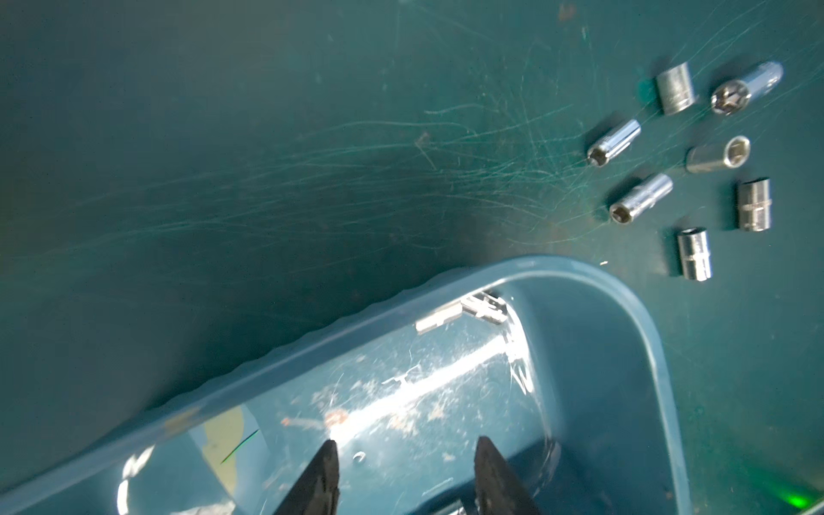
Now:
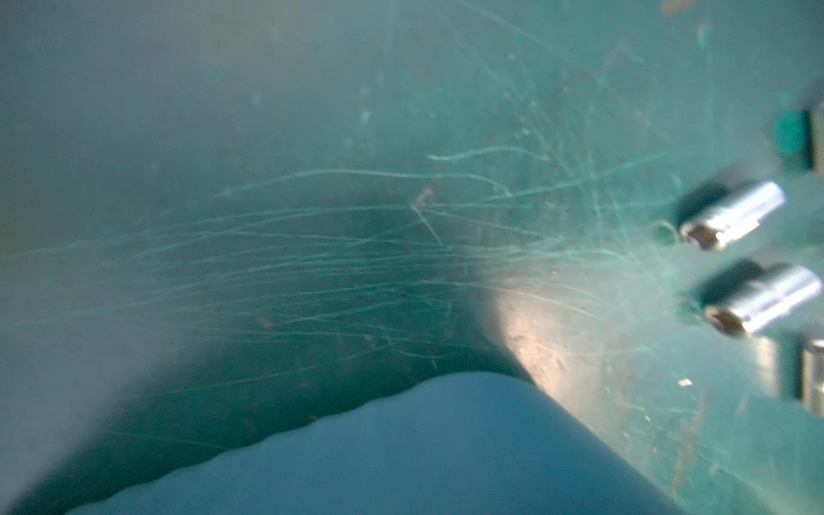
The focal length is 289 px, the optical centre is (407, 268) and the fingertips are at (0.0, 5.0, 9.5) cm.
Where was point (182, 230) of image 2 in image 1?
[271, 163]
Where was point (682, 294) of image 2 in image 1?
[593, 199]
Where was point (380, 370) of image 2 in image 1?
[400, 258]
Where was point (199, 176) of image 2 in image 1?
[282, 127]
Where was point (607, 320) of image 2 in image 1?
[547, 219]
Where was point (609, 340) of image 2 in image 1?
[549, 234]
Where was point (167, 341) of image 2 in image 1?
[258, 241]
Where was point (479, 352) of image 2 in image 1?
[464, 244]
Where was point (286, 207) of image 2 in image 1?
[336, 146]
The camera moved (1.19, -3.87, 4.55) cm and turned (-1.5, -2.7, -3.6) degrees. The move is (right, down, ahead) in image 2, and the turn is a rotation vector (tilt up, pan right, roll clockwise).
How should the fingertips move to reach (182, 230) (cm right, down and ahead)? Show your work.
Same point in image 1: (271, 163)
Lens distortion: small
Without the rotation = (271, 163) rotated by (1.5, 2.7, 3.6) degrees = (293, 149)
Parallax in x = 293 - 182 = 111 px
Pixels from centre = 293 - 407 = -114 px
Depth = (focal length · move right - pixels from centre · move ahead) / parallax = (289 · 1.19 - (-114) · 4.55) / 111 = (343.91 - (-518.7)) / 111 = 862.61 / 111 = 7.8 cm
Right of the camera = (x - centre x) · depth / focal length = (182 - 407) · 7.8 / 289 = -6.1 cm
Down from the camera = (y - centre y) · depth / focal length = (230 - 268) · 7.8 / 289 = -1.0 cm
Offset = (right, down, depth) - fingertips = (-6.1, -1.0, 7.8) - (0.0, 5.0, 9.5) = (-6.1, -6.0, -1.7) cm
Would closing now pinch that exact spot? no
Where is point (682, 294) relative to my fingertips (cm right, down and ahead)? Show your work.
Same point in image 1: (593, 199)
Lens distortion: small, but non-square pixels can throw off triangulation
Depth ≈ 9.6 cm
Right of the camera = (x - centre x) · depth / focal length = (682 - 407) · 9.6 / 289 = 9.1 cm
Down from the camera = (y - centre y) · depth / focal length = (294 - 268) · 9.6 / 289 = 0.9 cm
Offset = (right, down, depth) - fingertips = (9.1, 0.9, 9.6) - (0.0, 5.0, 9.5) = (9.1, -4.1, 0.1) cm
Would closing now pinch that exact spot? no
